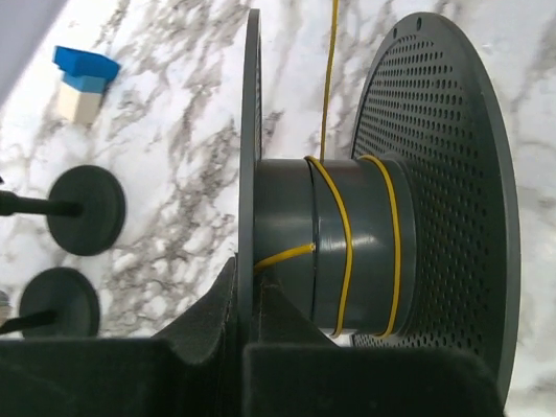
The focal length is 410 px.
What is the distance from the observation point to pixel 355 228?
0.163 metres

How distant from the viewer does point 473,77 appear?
0.126 meters

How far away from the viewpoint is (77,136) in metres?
0.507

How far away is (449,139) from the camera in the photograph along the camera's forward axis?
141mm

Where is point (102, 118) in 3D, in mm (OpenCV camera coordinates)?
(-215, -110, 498)

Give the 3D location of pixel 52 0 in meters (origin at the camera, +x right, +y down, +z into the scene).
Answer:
(-0.289, -0.266, 0.519)

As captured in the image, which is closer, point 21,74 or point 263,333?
point 263,333

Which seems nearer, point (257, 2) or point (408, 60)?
point (408, 60)

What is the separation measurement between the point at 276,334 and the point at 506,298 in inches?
2.66

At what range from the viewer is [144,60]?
486mm

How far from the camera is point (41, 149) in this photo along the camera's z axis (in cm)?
52.1

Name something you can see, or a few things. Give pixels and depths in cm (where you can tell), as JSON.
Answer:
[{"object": "yellow cable", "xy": [328, 76]}, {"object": "dark grey spool", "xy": [372, 264], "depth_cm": 16.1}, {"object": "blue-and-white block", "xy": [85, 82], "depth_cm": 46.0}]

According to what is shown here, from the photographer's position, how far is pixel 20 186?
52.8cm

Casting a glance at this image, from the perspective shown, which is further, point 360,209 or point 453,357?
point 360,209

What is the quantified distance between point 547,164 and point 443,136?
0.286m

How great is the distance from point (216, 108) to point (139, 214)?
153 millimetres

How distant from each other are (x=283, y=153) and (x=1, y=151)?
1.292 ft

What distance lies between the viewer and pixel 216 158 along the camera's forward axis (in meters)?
0.453
